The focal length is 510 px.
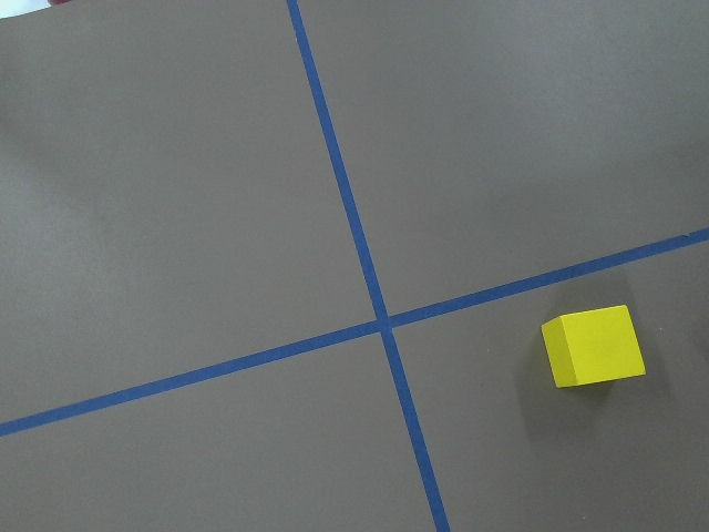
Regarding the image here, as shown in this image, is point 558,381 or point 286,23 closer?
point 558,381

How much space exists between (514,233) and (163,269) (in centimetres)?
30.6

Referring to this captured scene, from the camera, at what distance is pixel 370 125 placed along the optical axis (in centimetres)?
47.3

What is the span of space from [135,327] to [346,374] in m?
0.184

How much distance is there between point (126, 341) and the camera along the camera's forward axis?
0.434 m

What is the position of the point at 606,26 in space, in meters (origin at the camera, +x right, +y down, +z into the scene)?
(0.240, -0.231, 0.488)

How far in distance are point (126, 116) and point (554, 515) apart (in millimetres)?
503

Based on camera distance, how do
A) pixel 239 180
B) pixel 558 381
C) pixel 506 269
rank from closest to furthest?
pixel 558 381 → pixel 506 269 → pixel 239 180

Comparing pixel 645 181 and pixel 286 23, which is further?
pixel 286 23

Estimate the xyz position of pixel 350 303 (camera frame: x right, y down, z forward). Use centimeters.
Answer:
(-0.3, 2.9, 43.4)

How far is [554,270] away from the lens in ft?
1.422

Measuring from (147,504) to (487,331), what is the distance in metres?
0.304

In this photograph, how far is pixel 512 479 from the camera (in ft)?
1.302

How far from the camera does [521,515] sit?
390 millimetres

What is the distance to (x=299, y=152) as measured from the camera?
469mm

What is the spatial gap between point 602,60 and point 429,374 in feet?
1.096

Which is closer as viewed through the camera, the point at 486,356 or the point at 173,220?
the point at 486,356

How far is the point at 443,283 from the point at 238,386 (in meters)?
0.191

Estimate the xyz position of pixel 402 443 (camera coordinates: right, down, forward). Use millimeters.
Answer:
(38, 139, 406)

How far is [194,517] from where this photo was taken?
400 millimetres

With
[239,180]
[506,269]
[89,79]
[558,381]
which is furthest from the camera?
[89,79]

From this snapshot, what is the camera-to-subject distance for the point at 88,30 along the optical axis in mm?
511

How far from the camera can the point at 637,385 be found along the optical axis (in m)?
0.409
